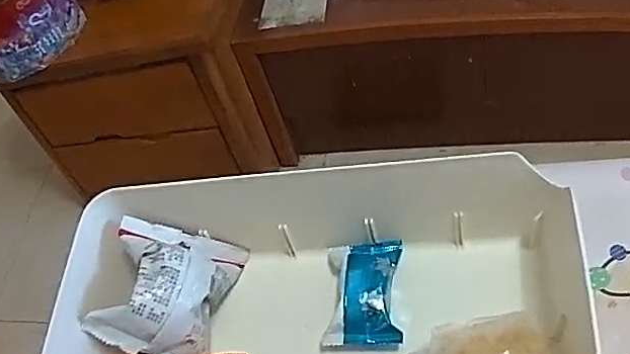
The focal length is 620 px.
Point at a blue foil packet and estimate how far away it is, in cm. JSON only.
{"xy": [364, 266], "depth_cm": 40.5}
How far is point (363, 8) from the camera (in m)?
1.09
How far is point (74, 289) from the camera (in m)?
0.39
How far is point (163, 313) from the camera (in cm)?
38.1
